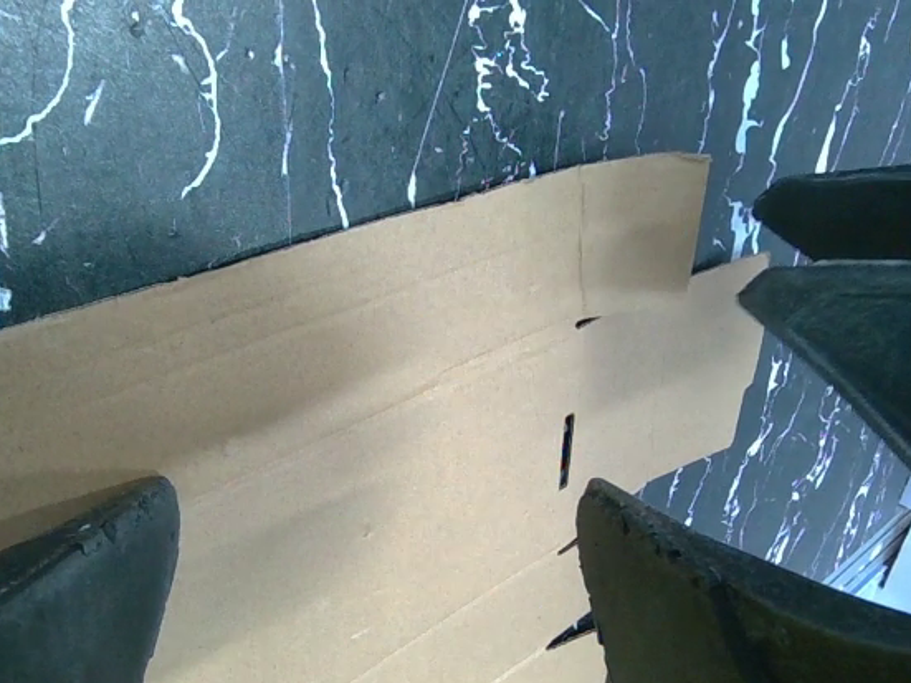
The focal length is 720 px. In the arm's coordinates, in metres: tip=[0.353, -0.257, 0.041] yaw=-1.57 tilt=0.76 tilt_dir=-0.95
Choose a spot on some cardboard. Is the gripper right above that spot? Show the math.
Cardboard: at (346, 381)
Spot straight below the gripper: (304, 439)
Offset right in the picture ≈ 0.012 m
Offset up in the picture ≈ 0.011 m
Picture right, in the arm's axes = (cos(yaw), sin(yaw)) = (cos(-1.57), sin(-1.57)) = (0.001, -1.000)
Picture up, in the arm's axes = (-sin(yaw), cos(yaw)) = (1.000, 0.001)
Move = offset right × picture right + offset up × picture up = 0.012 × (0.001, -1.000) + 0.011 × (1.000, 0.001) = (0.011, -0.012) m
Goal = tip + move = (0.353, -0.257) + (0.011, -0.012) = (0.364, -0.269) m
Length of the move = √(0.011² + (-0.012)²) = 0.016 m
Lined up (within 0.02 m)? 0.016 < 0.02, so yes
